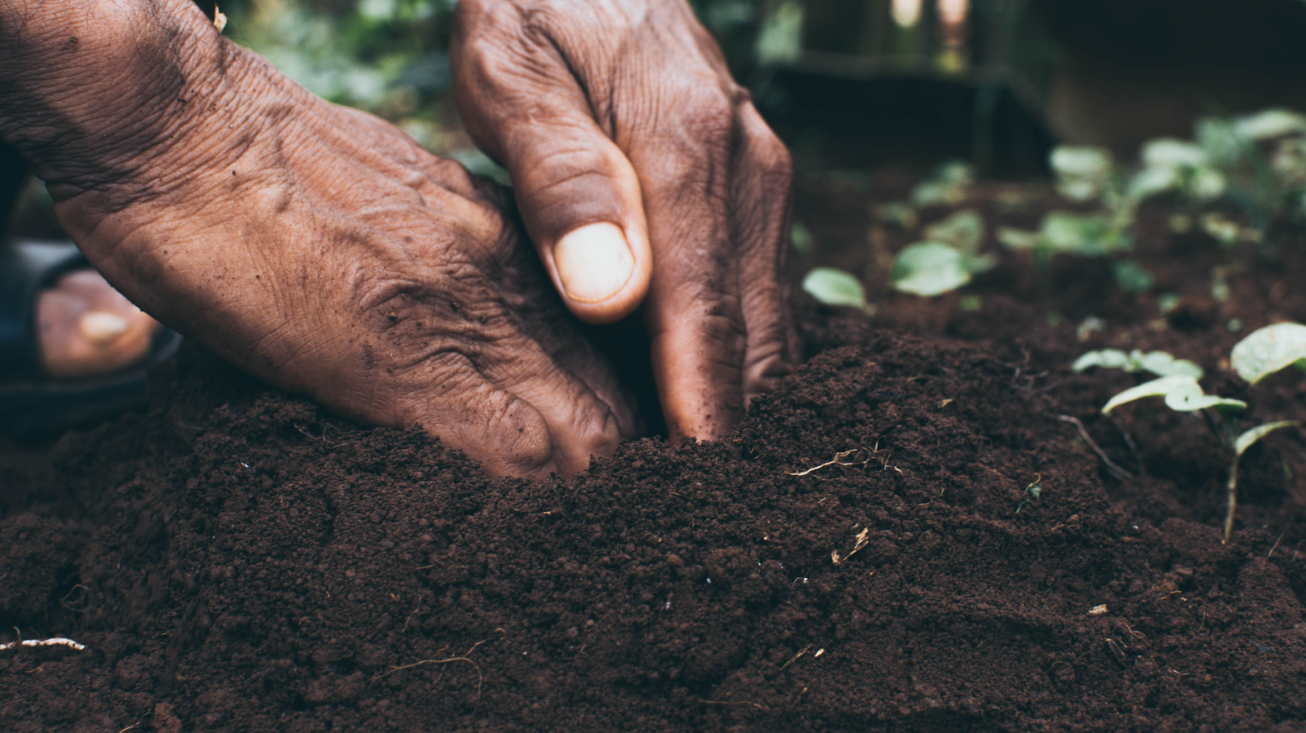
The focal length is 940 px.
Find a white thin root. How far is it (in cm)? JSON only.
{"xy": [836, 461], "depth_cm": 19.6}
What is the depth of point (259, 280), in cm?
19.6
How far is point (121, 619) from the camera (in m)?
0.190
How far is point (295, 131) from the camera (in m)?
0.212
